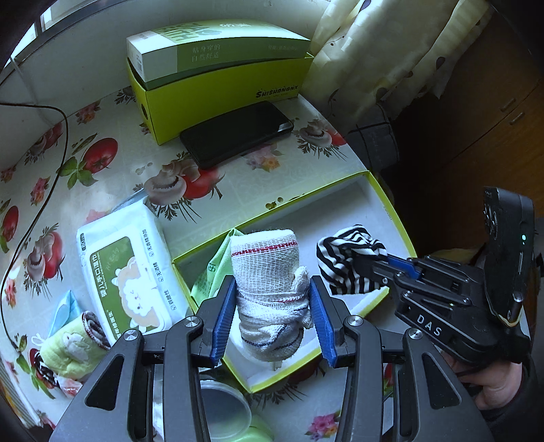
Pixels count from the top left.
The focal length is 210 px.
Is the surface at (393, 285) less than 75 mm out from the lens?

no

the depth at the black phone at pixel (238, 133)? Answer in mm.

274 mm

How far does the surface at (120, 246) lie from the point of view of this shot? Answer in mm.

143 mm

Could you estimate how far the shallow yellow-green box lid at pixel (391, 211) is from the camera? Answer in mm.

268 mm

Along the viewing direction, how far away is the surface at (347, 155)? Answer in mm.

318 mm

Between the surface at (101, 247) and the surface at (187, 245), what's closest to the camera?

the surface at (101, 247)

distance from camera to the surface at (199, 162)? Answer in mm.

247 mm

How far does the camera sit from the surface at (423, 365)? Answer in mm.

45 mm

